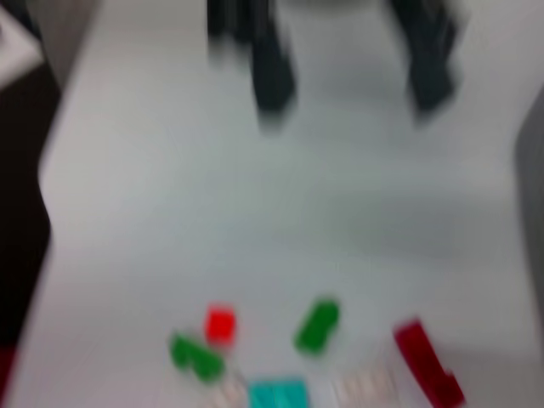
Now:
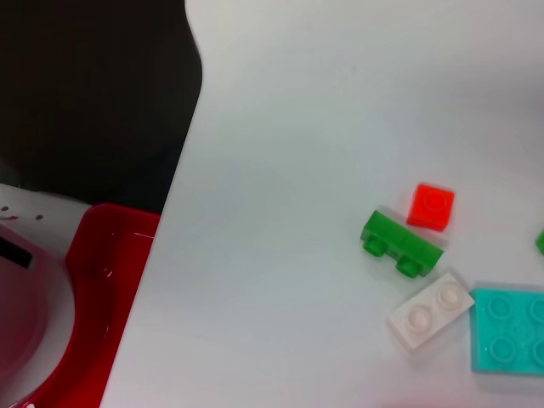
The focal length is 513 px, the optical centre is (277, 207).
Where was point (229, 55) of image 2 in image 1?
[74, 230]
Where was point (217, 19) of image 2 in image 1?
[65, 204]
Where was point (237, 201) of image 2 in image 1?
[77, 340]
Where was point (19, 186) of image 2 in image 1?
out of view
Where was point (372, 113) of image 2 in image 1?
[181, 262]
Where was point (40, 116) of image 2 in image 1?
out of view
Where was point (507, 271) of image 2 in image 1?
[274, 366]
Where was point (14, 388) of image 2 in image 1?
out of view
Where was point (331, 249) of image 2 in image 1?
[149, 368]
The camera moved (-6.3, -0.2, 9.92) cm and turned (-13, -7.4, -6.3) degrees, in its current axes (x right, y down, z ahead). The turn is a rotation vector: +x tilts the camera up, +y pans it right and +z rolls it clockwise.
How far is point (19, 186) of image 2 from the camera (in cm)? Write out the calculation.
Match in image 1: out of view, so can't triangulate
Depth ~ 83.4 cm
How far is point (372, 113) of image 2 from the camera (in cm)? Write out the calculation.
Match in image 1: (181, 262)
Lens distortion: small
Without the rotation = (181, 262) rotated by (13, 7.4, 6.3) degrees = (249, 138)
Shift in x = 249 - 372 = -123 px
Pixels from centre = 249 - 277 = -28 px
Depth = (focal length * move right - pixels from centre * move ahead) / shift = (513 * (-6.3) - (-28) * 9.92) / (-123) = (-3231.9 - (-277.76)) / (-123) = -2954.14 / (-123) = 24.0 cm
